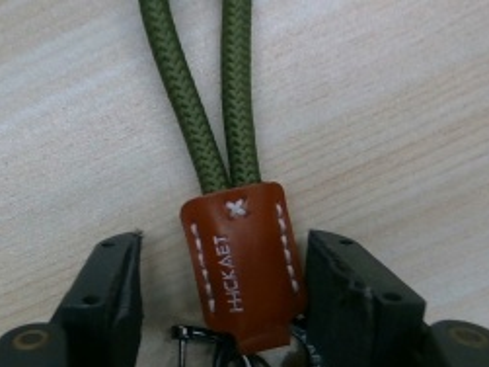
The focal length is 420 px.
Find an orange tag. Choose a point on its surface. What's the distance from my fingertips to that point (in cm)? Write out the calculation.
Where the fingertips would meet: pixel (226, 262), depth ≈ 11.4 cm
Orange tag: pixel (234, 219), depth ≈ 9.2 cm
Forward = object depth − fingertip depth = 9.2 − 11.4 = -2.2 cm
Right of the fingertips ≈ 0.0 cm
Down from the fingertips ≈ -1.1 cm
Straight-line distance = √(forward² + right² + down²) = √((-2.2)² + 0.0² + (-1.1)²) = 2.5 cm
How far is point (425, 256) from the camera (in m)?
0.10
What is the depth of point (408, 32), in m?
0.10
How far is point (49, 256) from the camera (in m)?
0.11
